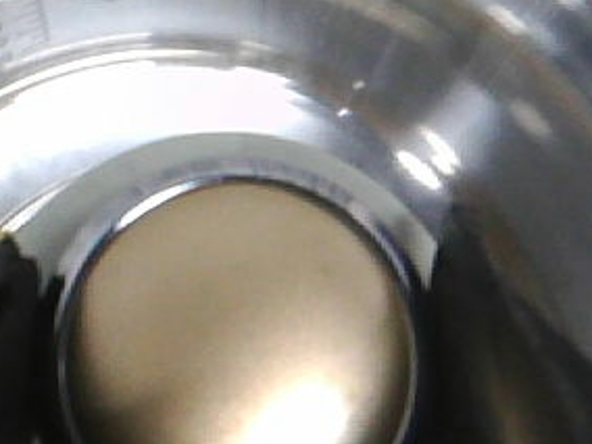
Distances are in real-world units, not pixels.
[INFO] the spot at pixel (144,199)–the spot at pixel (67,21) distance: 15 cm
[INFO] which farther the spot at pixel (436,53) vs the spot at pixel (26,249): the spot at pixel (436,53)
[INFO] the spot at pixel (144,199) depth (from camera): 11 cm
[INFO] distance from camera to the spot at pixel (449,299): 11 cm
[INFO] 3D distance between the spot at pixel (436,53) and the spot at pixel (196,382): 16 cm
